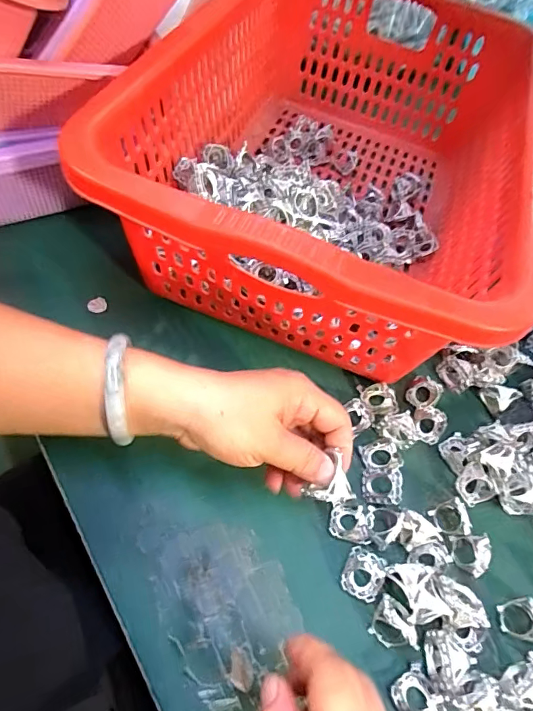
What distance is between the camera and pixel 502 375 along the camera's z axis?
38.7 centimetres

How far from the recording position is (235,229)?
9.99 inches

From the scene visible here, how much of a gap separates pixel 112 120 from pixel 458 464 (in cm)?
35.1

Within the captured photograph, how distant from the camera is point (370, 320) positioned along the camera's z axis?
30.7 centimetres

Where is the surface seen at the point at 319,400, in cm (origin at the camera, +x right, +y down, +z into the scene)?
(3.3, 2.8, 28.0)

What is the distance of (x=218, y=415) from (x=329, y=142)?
0.439m

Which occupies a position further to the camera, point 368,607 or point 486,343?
point 368,607

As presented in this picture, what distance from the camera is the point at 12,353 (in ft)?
0.815

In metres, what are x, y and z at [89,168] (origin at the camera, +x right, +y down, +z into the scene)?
(-0.105, -0.110, 0.267)

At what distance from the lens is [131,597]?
0.915ft

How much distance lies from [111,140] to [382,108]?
1.366 ft

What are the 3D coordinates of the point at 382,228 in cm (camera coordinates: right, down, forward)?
(11.5, -12.6, 44.9)

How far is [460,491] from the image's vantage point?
0.339 metres

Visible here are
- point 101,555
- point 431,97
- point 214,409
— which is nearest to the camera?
point 214,409

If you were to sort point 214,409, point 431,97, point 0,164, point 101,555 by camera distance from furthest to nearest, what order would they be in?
point 431,97 > point 0,164 > point 101,555 > point 214,409

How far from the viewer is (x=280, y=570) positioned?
0.983 ft

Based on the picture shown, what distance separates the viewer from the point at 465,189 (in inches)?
18.60

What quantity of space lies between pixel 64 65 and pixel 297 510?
0.355 m

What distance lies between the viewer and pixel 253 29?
1.545 feet

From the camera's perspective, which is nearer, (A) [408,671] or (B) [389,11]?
(A) [408,671]

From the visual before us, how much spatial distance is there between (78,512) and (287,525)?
0.142 m

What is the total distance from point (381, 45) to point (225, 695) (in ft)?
2.161

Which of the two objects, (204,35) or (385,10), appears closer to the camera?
(204,35)
